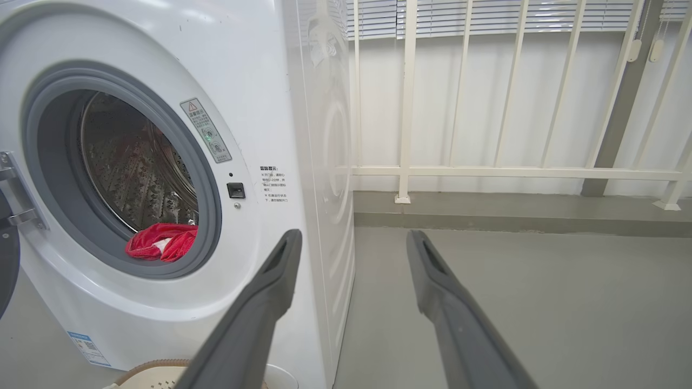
**Question:** Can you tell how far the spot at pixel (x=596, y=268) is from the camera in metres? Digits only.
**Answer:** 0.890

**Question:** From this vantage point, how far off is the washing machine at (x=254, y=65) in metres? Digits only.
**Answer:** 0.274

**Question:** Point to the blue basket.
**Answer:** not in this picture

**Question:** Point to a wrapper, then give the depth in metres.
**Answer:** not found

**Question:** distance camera the spot at pixel (x=451, y=236)
[metres] Digits only.
**Answer:** 1.138

